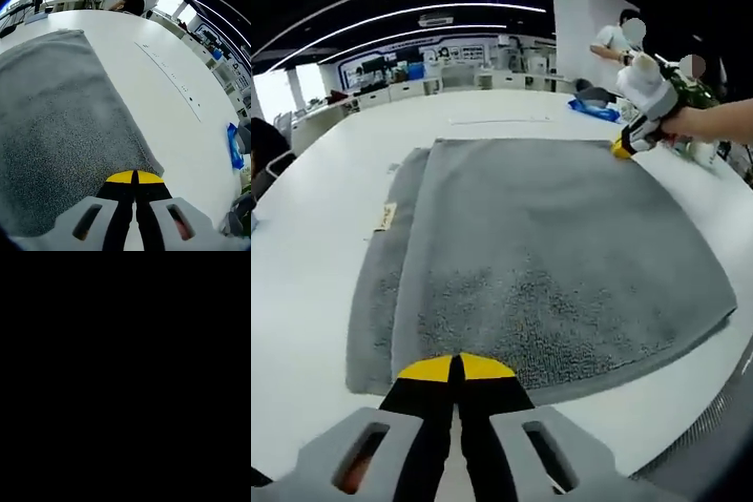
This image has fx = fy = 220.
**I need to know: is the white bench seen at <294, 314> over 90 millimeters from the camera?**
yep

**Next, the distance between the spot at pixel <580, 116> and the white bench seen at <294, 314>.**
From the spot at pixel <580, 116> to the white bench seen at <294, 314> it is 744 millimeters.

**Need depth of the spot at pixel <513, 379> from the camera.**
The spot at pixel <513, 379> is at a depth of 81 millimeters.

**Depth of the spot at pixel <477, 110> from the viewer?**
The z-distance from the camera to the spot at pixel <477, 110> is 504 millimeters.

